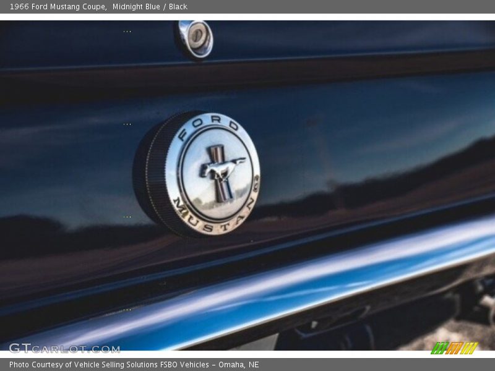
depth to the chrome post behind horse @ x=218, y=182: 75.7 cm
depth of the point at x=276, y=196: 81.3 cm
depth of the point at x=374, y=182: 86.7 cm
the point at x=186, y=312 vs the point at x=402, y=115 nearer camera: the point at x=186, y=312
